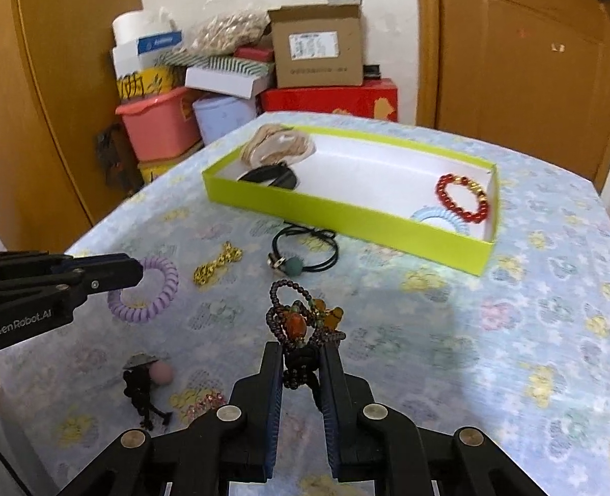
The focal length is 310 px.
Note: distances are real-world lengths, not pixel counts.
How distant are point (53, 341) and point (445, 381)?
0.974 feet

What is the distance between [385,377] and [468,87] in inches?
40.34

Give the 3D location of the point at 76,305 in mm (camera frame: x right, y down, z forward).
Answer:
(-117, 27, 128)

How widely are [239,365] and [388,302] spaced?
0.106m

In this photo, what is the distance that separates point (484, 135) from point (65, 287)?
1.177 m

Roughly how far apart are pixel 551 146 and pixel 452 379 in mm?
1203

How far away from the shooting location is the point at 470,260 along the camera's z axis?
0.690 ft

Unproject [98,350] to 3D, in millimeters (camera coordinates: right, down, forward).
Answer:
(-154, 73, 187)

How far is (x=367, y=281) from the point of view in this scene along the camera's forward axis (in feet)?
0.724

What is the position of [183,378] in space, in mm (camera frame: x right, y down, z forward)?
(-75, 79, 171)

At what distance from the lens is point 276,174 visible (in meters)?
0.338

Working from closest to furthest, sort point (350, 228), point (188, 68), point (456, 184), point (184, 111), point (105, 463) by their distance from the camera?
point (105, 463)
point (350, 228)
point (456, 184)
point (188, 68)
point (184, 111)

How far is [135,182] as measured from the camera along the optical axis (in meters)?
0.911

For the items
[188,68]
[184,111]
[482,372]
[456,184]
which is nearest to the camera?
[482,372]

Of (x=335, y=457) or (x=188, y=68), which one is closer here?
(x=335, y=457)

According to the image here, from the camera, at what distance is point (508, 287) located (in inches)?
7.97

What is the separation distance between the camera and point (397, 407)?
14.9 cm

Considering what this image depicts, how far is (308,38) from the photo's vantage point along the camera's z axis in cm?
72.8

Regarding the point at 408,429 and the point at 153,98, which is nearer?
the point at 408,429

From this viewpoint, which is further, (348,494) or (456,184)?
(456,184)

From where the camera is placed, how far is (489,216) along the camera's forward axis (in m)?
0.248

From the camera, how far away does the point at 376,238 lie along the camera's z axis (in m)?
0.246

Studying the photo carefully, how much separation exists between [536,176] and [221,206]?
40.7cm
